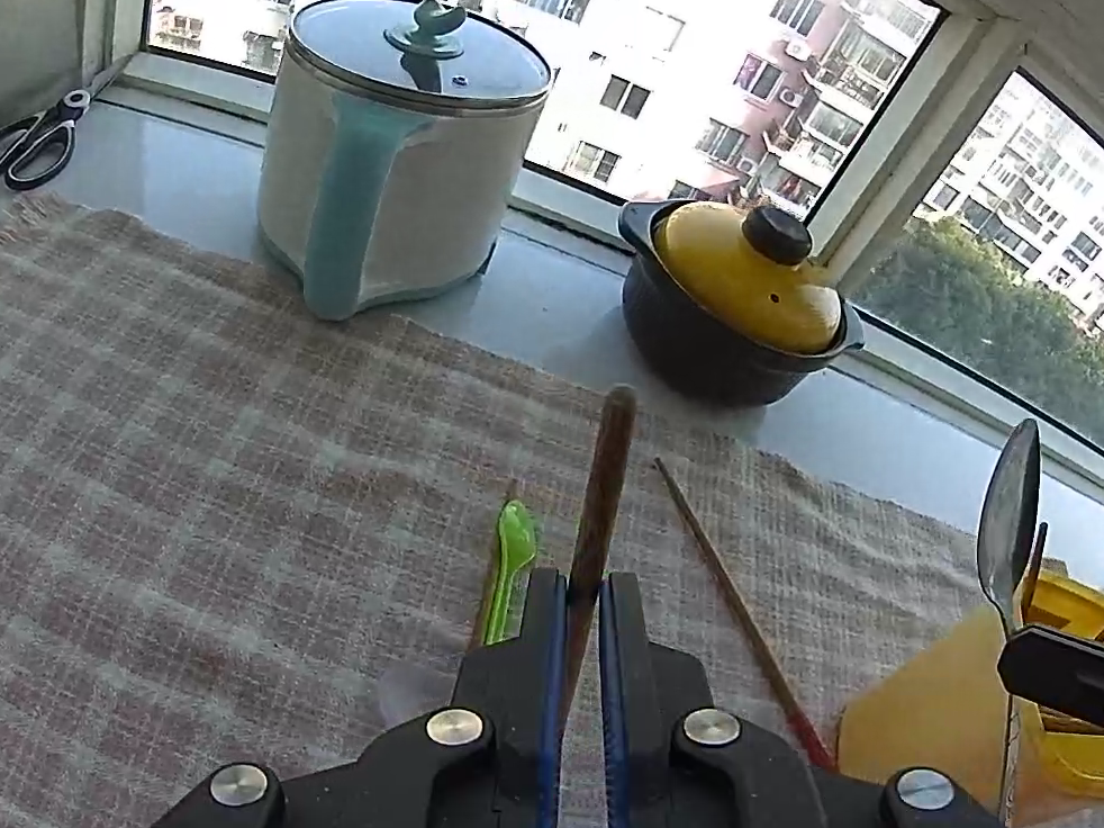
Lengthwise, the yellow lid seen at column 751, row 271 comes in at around 14.2 cm.
